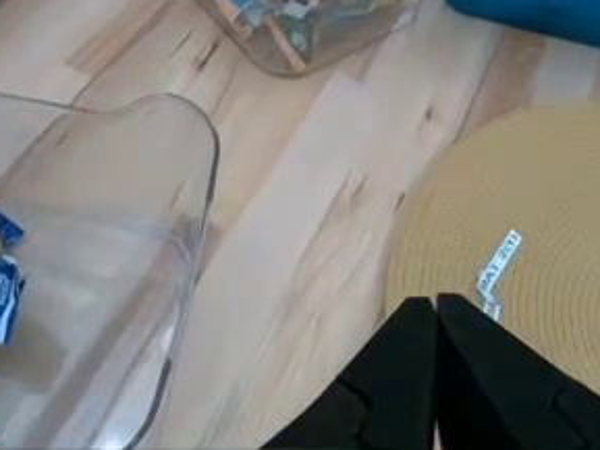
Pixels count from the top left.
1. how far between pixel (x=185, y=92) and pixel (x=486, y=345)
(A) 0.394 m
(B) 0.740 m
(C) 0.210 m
(A) 0.394 m
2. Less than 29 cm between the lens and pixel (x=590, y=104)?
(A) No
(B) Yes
(A) No
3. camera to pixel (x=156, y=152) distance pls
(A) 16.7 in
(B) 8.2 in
(A) 16.7 in
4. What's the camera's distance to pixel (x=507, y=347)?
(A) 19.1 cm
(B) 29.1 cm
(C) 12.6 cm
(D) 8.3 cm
(D) 8.3 cm
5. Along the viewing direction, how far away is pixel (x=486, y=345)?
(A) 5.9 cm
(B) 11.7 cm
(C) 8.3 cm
(C) 8.3 cm
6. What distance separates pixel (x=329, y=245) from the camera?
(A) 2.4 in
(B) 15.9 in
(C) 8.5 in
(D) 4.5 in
(B) 15.9 in
